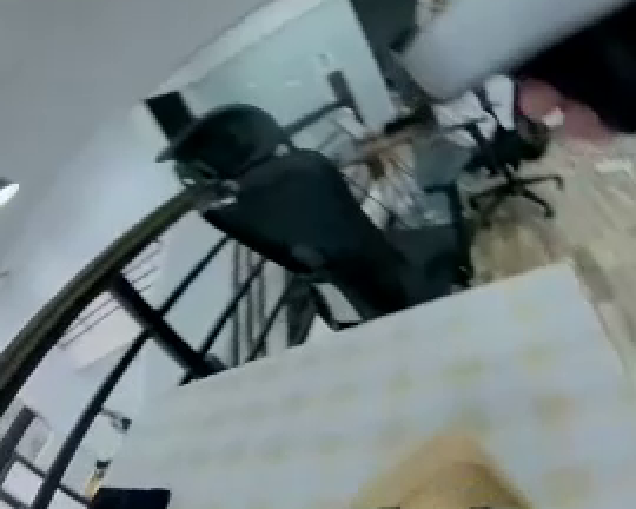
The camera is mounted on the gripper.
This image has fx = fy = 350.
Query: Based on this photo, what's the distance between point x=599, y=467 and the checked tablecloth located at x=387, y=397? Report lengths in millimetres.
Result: 214
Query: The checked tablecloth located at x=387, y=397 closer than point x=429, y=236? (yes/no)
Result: Yes
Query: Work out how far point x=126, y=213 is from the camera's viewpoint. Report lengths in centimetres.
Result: 486.7
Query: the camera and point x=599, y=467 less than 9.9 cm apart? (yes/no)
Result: No
